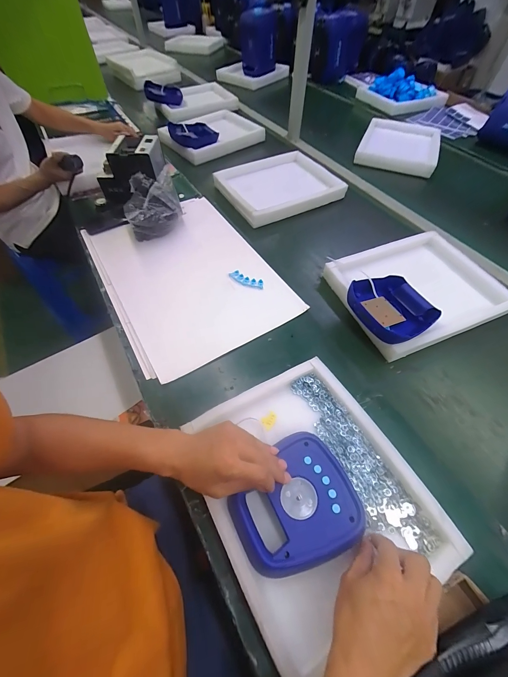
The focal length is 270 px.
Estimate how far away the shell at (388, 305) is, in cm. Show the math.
Edge pixels: (352, 281), (416, 337)
True span ≈ 18.6 cm
Span in the image = √((416 - 352)² + (337 - 281)²) = 85 px
Distance = focal length · true span / span in the image = 270 · 18.6 / 85 = 59.1 cm
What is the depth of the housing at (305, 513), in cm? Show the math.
Edge pixels: (277, 442), (339, 555)
True span ≈ 18.9 cm
Span in the image = √((339 - 277)² + (555 - 442)²) = 129 px
Distance = focal length · true span / span in the image = 270 · 18.9 / 129 = 39.6 cm
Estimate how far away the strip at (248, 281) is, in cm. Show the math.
Edge pixels: (228, 274), (263, 286)
True span ≈ 9.5 cm
Span in the image = √((263 - 228)² + (286 - 274)²) = 37 px
Distance = focal length · true span / span in the image = 270 · 9.5 / 37 = 69.3 cm
